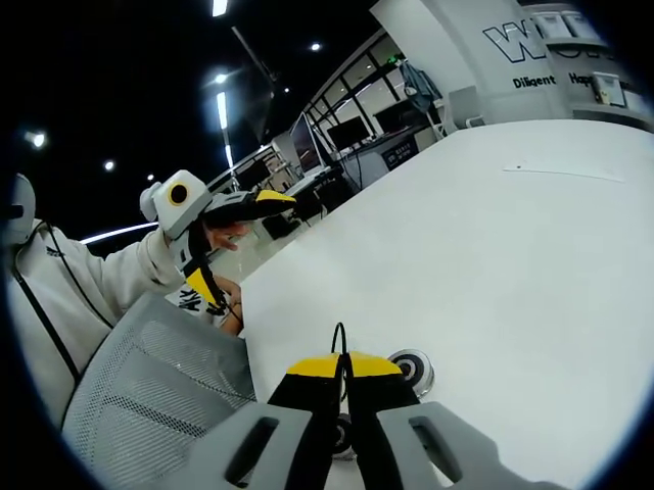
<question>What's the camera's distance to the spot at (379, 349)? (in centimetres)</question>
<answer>Roughly 18.9 cm.</answer>
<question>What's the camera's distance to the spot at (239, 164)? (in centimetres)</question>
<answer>Roughly 481.0 cm.</answer>
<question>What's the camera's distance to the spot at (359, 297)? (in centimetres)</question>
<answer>Roughly 27.2 cm.</answer>
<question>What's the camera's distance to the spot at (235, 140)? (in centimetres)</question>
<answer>Roughly 407.9 cm.</answer>
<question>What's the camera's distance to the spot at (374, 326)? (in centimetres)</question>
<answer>Roughly 21.8 cm.</answer>
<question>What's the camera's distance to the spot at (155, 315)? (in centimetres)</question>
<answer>Roughly 22.5 cm.</answer>
